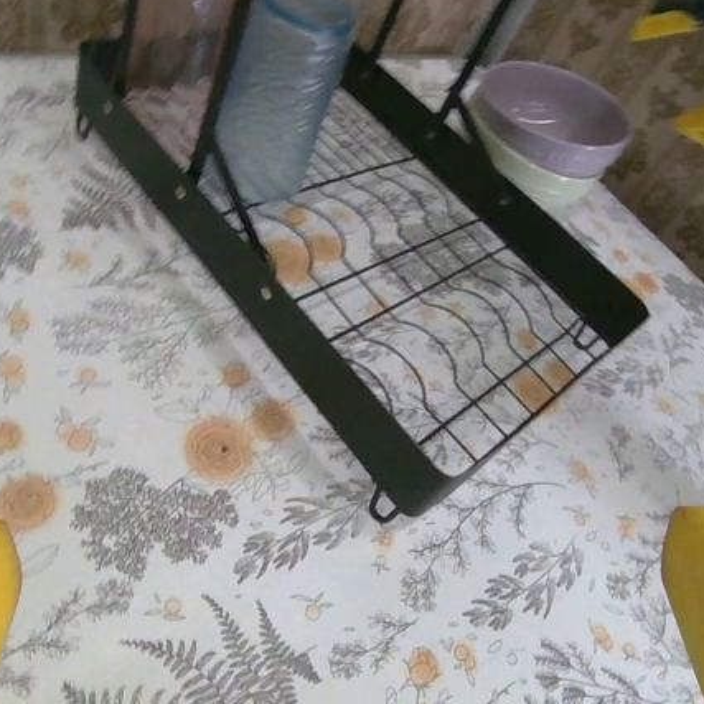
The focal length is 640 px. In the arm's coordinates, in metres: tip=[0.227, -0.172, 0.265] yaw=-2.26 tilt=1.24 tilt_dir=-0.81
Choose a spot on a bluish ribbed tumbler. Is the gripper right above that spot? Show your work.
Bluish ribbed tumbler: pixel (294, 51)
Going straight down, the gripper lands: below the picture
Error right in the picture ≈ 0.010 m
Error up in the picture ≈ 0.368 m
Picture right, in the arm's axes = (cos(yaw), sin(yaw)) = (cos(-2.26), sin(-2.26)) = (-0.636, -0.772)
Picture up, in the arm's axes = (-sin(yaw), cos(yaw)) = (0.772, -0.636)
Move = error right × picture right + error up × picture up = 0.010 × (-0.636, -0.772) + 0.368 × (0.772, -0.636) = (0.278, -0.242) m
Target = tip + move = (0.227, -0.172) + (0.278, -0.242) = (0.505, -0.414) m
Distance to move = √(0.278² + (-0.242)²) = 0.369 m
Lined up (within 0.02 m)? 0.369 ≥ 0.02, so no
